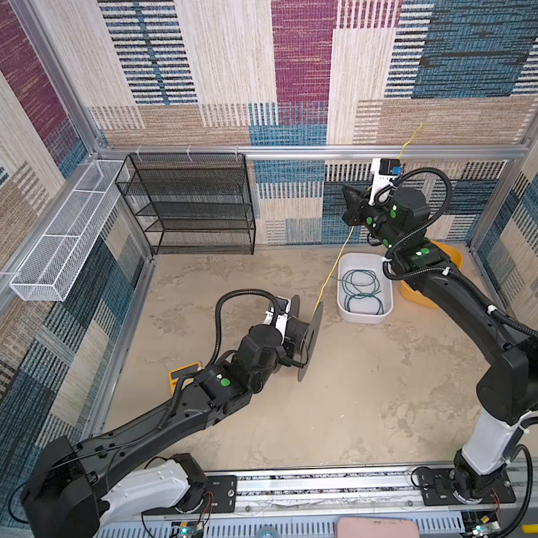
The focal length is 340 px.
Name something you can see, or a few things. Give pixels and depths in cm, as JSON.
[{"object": "white wire mesh basket", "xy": [53, 268], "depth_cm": 71.8}, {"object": "aluminium mounting rail", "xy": [290, 503], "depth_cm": 73.0}, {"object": "black wire shelf rack", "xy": [184, 203], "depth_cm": 112.3}]
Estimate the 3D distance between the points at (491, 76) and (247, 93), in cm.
61.4
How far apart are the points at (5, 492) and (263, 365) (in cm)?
55.8
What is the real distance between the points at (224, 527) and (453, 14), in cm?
120.2
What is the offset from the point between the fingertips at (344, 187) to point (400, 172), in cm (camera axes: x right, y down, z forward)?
8.9, 0.6, -12.3
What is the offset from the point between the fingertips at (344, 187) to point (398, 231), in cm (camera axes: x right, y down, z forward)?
8.0, 12.1, -14.4
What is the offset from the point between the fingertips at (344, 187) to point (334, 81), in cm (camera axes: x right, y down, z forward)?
-1.7, -28.2, 7.3
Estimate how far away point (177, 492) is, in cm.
60.8
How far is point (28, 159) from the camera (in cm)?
72.4
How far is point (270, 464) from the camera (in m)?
0.783
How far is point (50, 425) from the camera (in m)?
0.767
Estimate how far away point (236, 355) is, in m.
0.583
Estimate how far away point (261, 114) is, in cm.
90.8
